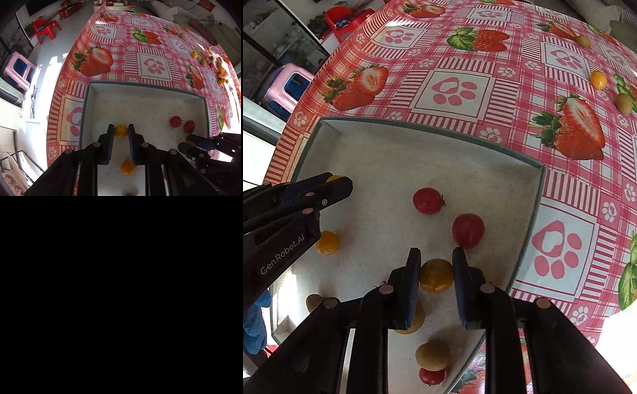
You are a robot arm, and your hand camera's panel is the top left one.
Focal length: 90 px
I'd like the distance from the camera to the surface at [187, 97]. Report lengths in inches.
5.4 inches.
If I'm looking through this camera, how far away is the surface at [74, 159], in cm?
Looks like 6.2 centimeters.
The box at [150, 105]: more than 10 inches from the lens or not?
no
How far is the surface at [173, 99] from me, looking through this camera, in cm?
Maybe 14.6 centimeters.
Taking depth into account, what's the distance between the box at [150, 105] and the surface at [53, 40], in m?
That's roughly 1.831 meters.
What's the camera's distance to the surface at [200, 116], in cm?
I'd say 13.8 centimeters.
